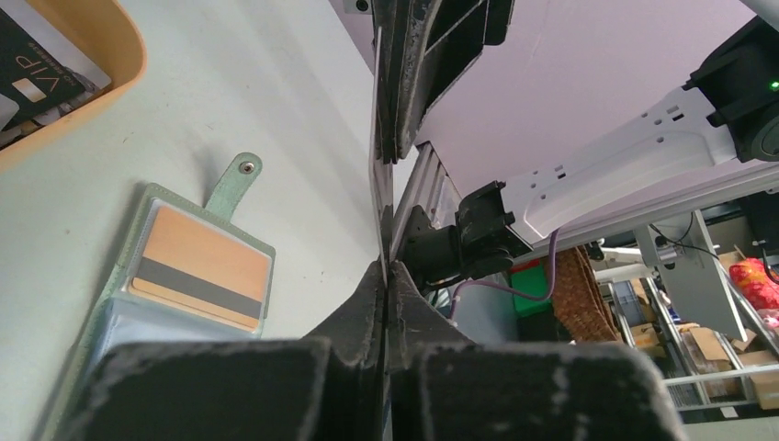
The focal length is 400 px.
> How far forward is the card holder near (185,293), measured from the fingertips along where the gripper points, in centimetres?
around 3.4 centimetres
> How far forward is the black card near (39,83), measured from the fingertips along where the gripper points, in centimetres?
around 9.9 centimetres
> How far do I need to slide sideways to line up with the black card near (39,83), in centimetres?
left 17.6 centimetres
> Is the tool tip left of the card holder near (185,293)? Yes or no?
no
